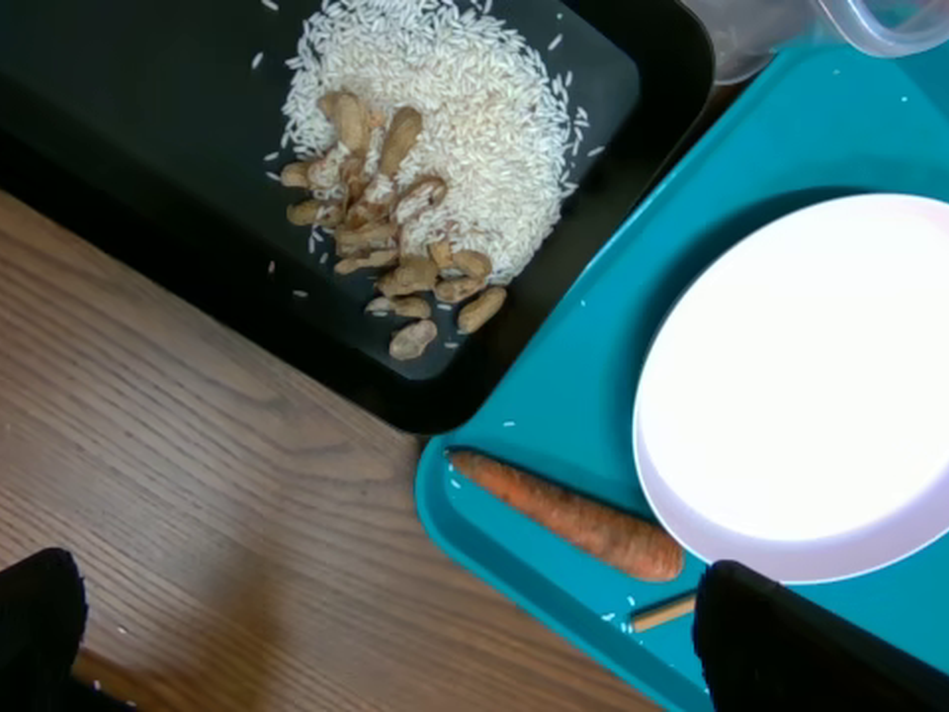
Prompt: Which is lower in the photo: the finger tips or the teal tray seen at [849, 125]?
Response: the finger tips

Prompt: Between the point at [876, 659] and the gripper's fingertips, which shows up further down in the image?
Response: the point at [876, 659]

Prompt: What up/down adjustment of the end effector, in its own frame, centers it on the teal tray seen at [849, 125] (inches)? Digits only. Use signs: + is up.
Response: +1.6

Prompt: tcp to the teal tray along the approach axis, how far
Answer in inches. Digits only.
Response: 8.6

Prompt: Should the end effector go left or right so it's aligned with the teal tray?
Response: right

